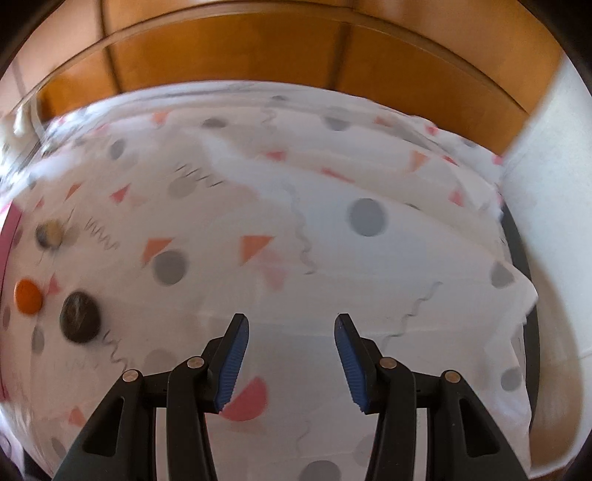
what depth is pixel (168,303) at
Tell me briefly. Close to 15.1cm.
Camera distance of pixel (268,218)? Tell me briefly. 19.0cm.
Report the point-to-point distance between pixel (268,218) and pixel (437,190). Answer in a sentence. I'd say 20.2cm.
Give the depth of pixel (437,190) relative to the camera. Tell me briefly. About 22.2cm.
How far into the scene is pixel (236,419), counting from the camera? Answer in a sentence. Pixel (236,419) sits about 12.2cm away.
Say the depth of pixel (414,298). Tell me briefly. Around 16.7cm.
